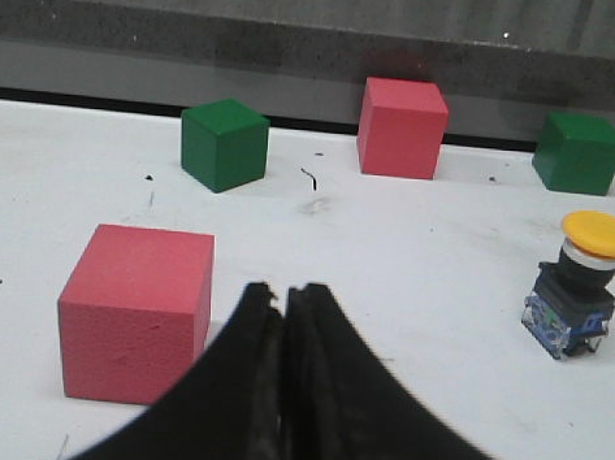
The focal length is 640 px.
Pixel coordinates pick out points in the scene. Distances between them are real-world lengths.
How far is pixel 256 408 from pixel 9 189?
0.419 metres

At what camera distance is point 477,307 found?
39.5cm

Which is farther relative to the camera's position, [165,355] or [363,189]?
[363,189]

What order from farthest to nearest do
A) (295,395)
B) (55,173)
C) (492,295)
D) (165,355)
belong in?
(55,173) → (492,295) → (165,355) → (295,395)

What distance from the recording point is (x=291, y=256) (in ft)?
1.364

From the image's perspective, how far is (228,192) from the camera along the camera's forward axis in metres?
0.472

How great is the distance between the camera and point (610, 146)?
50.4cm

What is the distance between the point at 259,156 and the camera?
0.479m

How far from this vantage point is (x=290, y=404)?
0.108 meters

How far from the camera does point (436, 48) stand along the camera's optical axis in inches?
20.86

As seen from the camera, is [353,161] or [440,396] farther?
[353,161]

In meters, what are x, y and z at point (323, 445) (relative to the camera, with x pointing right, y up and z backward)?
(0.002, -0.026, -0.078)

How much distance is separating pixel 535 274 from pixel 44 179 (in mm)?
348

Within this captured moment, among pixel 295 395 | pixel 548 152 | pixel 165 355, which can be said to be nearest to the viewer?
pixel 295 395

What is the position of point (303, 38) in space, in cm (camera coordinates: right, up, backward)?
(-0.3, 16.1, -52.8)

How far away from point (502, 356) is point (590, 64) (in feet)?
0.983

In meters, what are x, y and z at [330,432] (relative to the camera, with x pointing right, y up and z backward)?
(0.003, -0.023, -0.077)

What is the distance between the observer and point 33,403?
0.981 ft

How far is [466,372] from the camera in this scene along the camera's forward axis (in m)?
0.349

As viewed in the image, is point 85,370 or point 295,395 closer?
point 295,395

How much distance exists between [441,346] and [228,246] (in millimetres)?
148

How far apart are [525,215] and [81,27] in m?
0.393

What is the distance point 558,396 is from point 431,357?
0.217 ft
